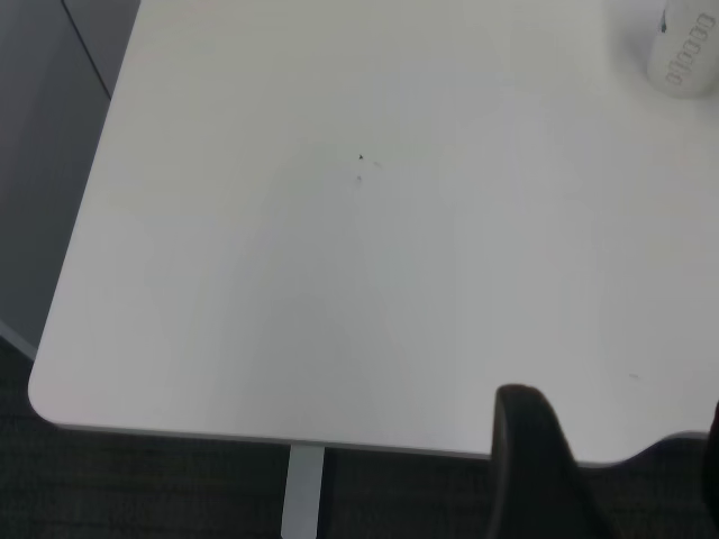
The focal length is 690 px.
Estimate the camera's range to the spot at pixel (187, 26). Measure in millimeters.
635 mm
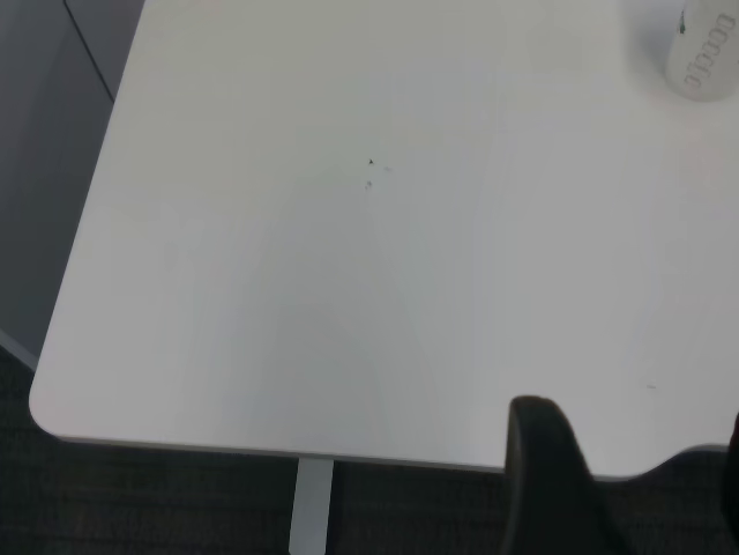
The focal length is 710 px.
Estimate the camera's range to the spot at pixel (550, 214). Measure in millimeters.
549 mm
